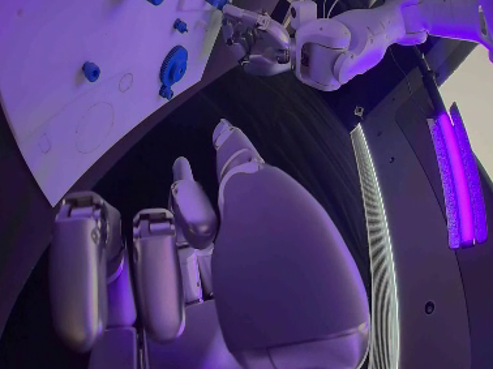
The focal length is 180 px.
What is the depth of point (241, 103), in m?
1.163
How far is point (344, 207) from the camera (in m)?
1.349
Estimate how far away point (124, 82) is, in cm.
18.7
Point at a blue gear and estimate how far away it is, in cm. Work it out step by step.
Location: (175, 64)
Edges: (160, 94), (183, 48)
Apparent size = √((183 − 160)² + (94 − 48)²) = 51 px
Physical size ≈ 7.5 cm
Depth = focal length × physical size ÷ apparent size = 180 × 7.5 ÷ 51 = 26.5 cm
